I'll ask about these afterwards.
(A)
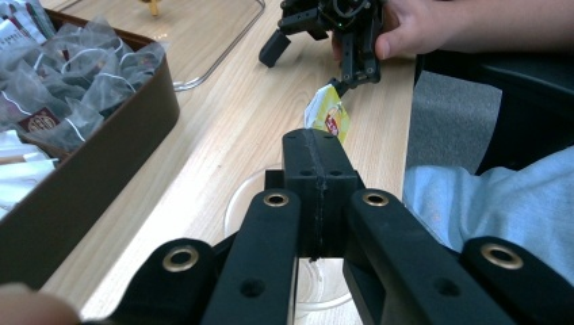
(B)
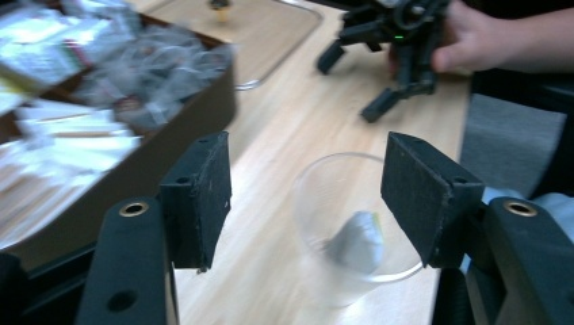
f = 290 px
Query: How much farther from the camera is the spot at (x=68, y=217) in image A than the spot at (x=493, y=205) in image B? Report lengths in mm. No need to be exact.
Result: 121 millimetres
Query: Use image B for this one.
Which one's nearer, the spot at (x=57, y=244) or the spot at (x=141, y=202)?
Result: The spot at (x=141, y=202)
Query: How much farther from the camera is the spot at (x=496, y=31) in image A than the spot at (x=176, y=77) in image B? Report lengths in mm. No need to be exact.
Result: 82 millimetres
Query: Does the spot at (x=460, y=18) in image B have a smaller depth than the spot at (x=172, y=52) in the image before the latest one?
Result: Yes
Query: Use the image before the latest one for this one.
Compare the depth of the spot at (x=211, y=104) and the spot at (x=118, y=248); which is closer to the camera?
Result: The spot at (x=118, y=248)
